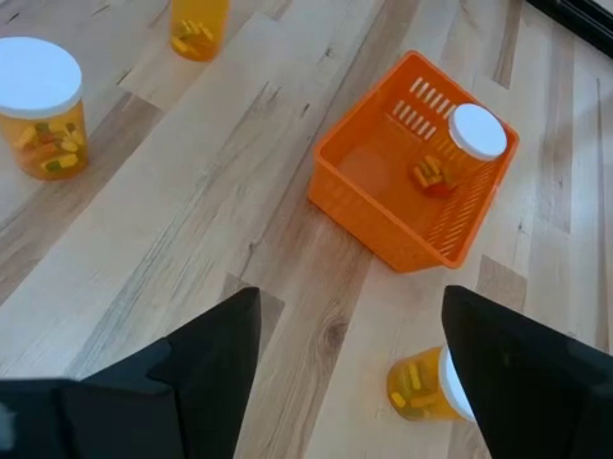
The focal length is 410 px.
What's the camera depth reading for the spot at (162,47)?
315 mm
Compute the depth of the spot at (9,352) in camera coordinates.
203 mm
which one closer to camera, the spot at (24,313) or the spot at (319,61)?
the spot at (24,313)
